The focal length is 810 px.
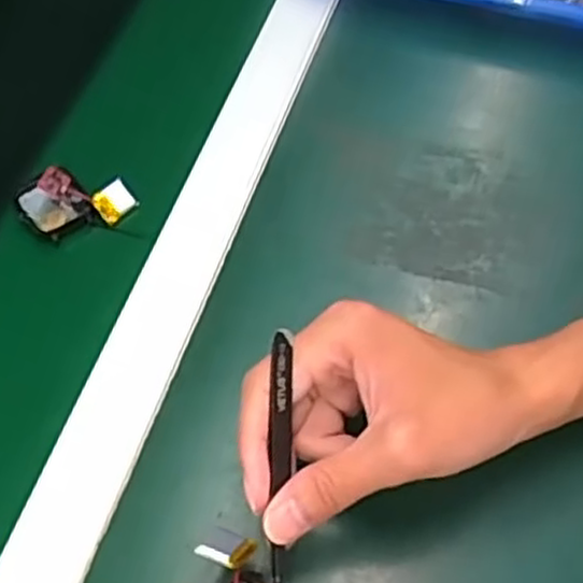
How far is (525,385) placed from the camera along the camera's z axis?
1.105ft

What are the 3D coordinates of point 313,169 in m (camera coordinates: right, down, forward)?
(0.013, -0.074, 0.486)

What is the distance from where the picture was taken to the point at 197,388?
42.2cm

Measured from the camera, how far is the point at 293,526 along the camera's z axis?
32.1 centimetres

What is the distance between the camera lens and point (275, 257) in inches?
17.81

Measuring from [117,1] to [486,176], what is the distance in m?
1.29

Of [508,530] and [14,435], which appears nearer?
[508,530]

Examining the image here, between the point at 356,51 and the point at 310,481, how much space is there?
1.082 ft

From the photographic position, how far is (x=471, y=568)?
371 mm

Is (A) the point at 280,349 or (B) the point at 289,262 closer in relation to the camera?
(A) the point at 280,349

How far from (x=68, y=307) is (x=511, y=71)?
33.7 centimetres

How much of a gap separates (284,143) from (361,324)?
19.7 cm

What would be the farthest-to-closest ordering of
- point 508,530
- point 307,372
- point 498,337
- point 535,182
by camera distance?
point 535,182 > point 498,337 > point 508,530 > point 307,372

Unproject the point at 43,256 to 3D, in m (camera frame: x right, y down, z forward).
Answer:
(-0.143, -0.020, 0.471)

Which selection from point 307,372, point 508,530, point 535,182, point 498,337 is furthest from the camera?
point 535,182

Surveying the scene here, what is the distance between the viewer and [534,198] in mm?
480

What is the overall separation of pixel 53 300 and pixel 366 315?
0.22m

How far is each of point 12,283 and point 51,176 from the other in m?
0.07

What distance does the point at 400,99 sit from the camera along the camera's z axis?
528mm

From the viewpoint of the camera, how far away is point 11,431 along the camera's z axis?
0.47 metres

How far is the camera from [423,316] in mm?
441

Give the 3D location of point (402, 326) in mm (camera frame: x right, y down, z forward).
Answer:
(47, 15, 339)
